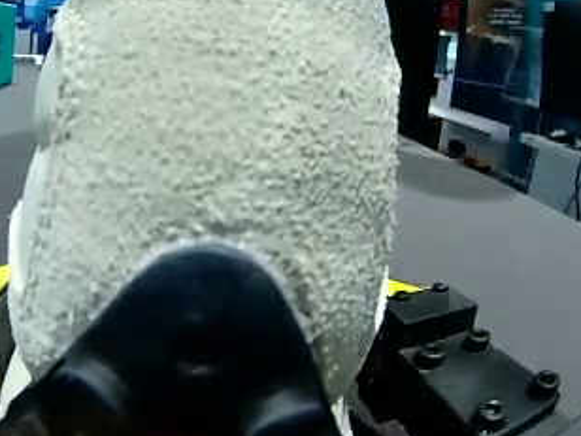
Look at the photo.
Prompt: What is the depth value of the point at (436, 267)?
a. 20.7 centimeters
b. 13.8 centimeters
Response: a

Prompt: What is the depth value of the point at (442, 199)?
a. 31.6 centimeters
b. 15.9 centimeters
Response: a

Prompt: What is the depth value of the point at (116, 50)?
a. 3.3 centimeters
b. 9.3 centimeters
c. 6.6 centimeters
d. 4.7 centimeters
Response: d

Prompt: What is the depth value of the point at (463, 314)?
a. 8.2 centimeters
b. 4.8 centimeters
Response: a

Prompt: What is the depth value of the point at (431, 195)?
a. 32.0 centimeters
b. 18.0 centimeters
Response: a

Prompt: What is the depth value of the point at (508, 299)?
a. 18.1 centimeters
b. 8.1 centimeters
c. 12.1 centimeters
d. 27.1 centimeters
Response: a

